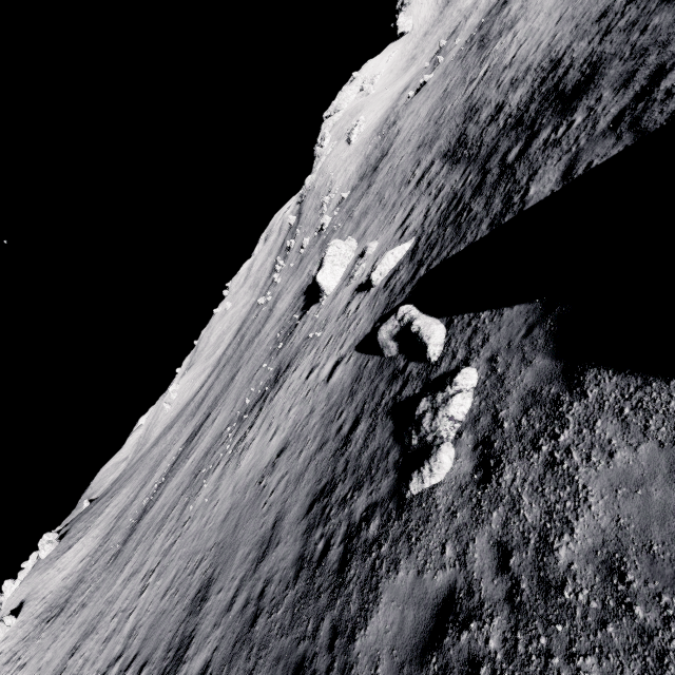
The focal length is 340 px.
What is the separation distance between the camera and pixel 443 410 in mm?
7332

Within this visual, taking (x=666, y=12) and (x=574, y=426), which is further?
(x=666, y=12)

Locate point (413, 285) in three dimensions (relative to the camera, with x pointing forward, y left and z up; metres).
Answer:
(14.13, -3.20, 2.19)

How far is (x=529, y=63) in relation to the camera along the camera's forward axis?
19312 millimetres

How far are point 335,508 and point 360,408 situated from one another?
11.1ft

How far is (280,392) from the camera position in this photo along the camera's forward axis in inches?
866

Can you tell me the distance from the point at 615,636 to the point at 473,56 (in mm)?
48286

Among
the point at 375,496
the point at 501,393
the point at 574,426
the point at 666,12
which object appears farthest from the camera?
the point at 666,12

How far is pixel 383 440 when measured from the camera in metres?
9.19

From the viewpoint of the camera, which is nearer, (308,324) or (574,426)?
(574,426)

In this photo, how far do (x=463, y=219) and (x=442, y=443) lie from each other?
10.2 m

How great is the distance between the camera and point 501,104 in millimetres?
19141

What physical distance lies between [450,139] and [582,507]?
88.7 ft

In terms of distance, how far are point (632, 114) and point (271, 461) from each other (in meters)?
17.1

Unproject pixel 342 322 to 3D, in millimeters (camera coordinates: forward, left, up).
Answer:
(20000, -281, 906)

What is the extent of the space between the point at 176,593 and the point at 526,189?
2211 cm

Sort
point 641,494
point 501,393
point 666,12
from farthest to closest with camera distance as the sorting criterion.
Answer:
point 666,12 > point 501,393 > point 641,494

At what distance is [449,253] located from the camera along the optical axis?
1284 centimetres

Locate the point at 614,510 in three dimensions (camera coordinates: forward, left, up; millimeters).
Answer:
(3994, -3276, -2053)

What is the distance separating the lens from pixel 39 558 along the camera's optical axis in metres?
68.4

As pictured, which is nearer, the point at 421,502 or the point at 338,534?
the point at 421,502

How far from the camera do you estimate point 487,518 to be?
5.30 meters

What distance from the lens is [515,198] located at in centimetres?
1086
